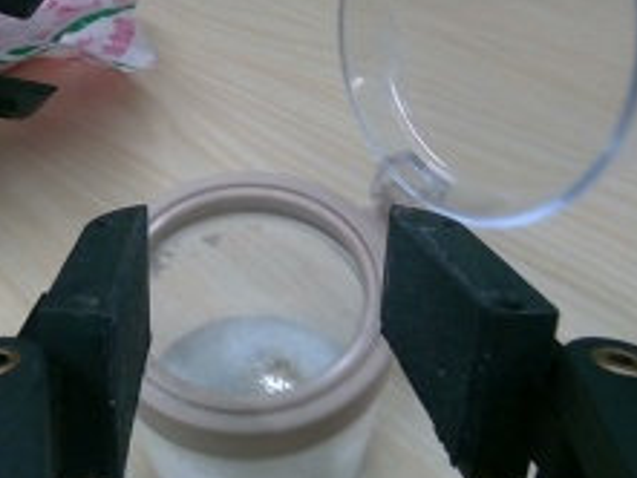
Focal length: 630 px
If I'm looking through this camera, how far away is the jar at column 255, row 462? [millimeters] 148
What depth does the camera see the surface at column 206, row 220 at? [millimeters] 185
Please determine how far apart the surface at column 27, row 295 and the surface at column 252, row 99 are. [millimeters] 163
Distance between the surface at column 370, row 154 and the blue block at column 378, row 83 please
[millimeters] No blue block in this image.
